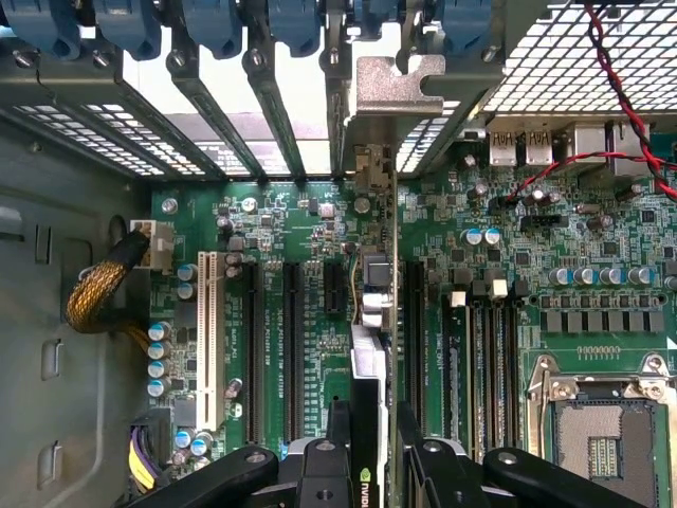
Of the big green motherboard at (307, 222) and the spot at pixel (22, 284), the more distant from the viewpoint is the big green motherboard at (307, 222).
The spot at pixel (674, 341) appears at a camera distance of 21 cm.
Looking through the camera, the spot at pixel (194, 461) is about 21 cm away.
